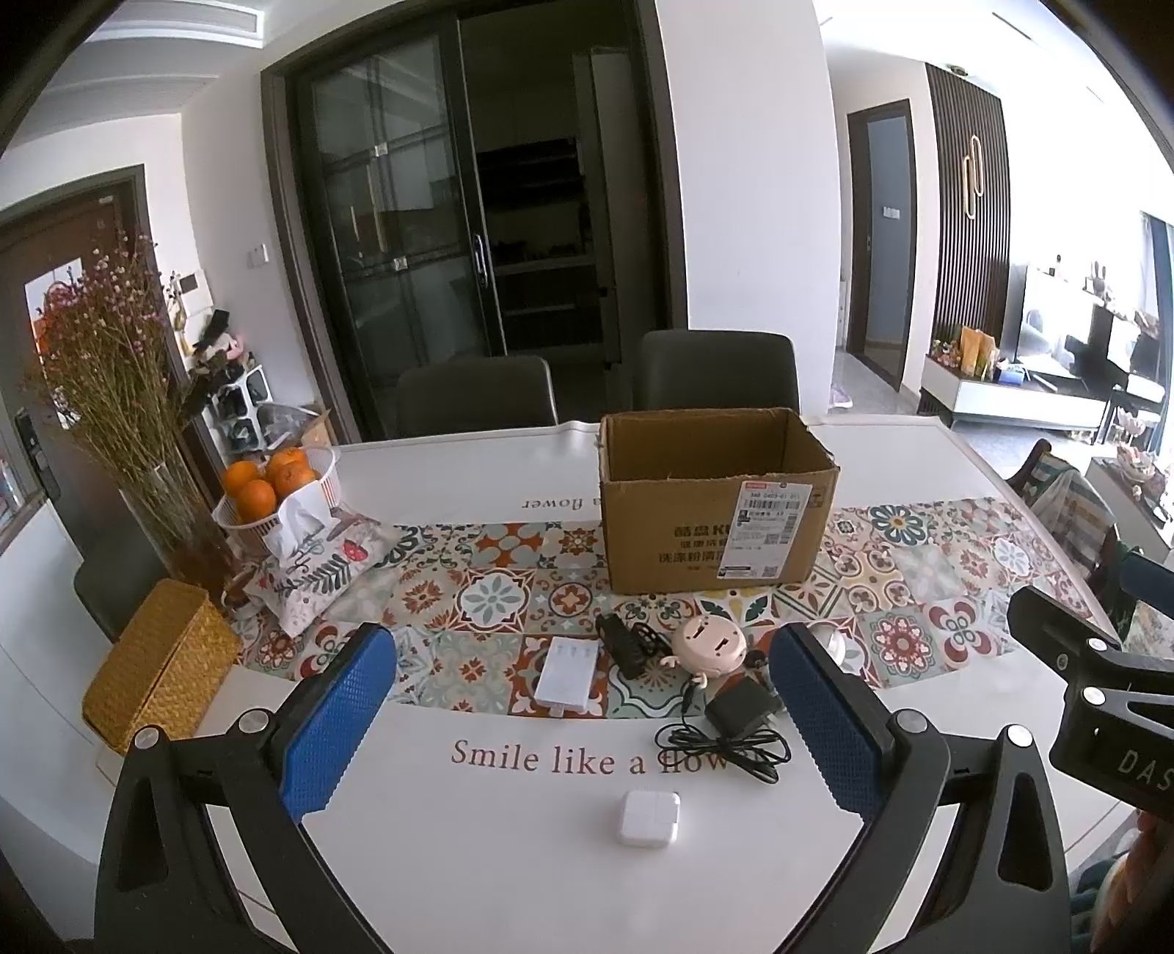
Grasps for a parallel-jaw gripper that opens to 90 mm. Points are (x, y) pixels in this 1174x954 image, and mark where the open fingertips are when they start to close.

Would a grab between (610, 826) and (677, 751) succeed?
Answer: No

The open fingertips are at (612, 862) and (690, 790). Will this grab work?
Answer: Yes

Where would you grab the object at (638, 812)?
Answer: [[608, 818], [689, 824]]

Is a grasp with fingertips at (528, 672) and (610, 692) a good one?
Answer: Yes

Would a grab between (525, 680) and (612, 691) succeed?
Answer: Yes

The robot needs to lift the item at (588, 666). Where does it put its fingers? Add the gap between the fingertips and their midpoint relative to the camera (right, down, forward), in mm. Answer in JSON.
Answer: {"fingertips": [[534, 676], [605, 684]], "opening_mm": 71, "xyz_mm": [-12, 176, 414]}

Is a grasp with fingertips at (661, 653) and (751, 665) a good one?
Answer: Yes

